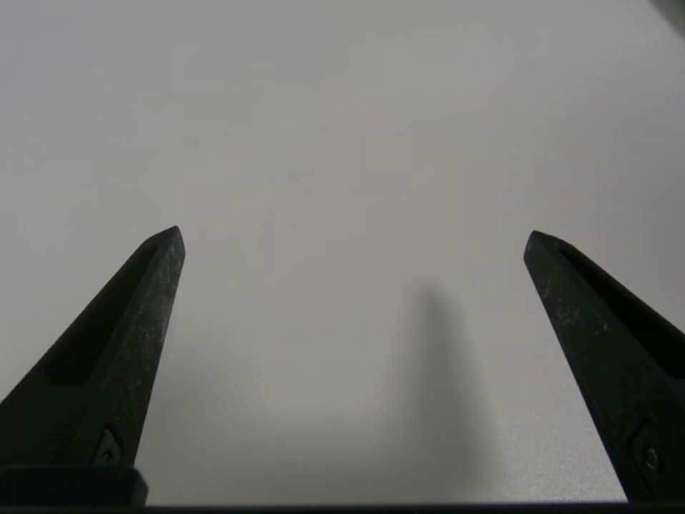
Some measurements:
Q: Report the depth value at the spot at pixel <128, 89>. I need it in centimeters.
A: 25 cm
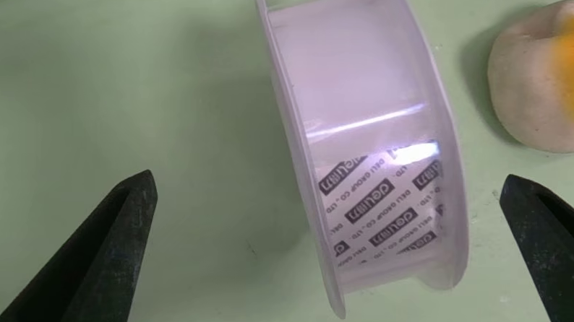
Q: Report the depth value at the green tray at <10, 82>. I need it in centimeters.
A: 21 cm
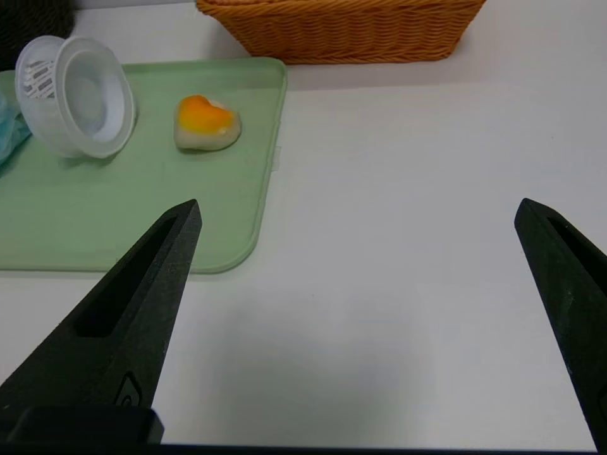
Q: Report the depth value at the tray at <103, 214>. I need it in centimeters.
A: 37 cm
